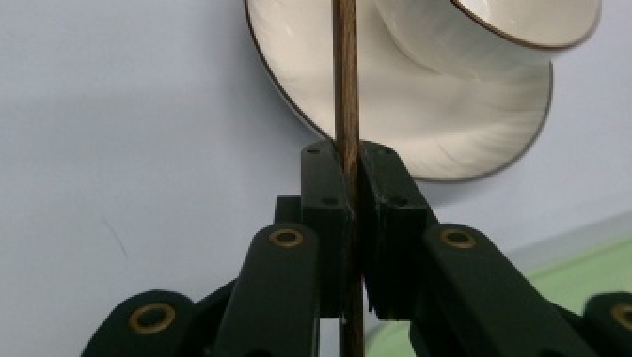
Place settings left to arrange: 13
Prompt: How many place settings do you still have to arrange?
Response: 13 place settings

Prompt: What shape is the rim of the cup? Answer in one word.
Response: Round

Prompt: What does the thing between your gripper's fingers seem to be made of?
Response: Wood, by its look

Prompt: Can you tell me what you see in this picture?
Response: My dark gripper is holding a thin brown stick above a pale surface, with a white cup on a dark-rimmed saucer and part of something light green nearby.

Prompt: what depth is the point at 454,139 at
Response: About 9.1 inches

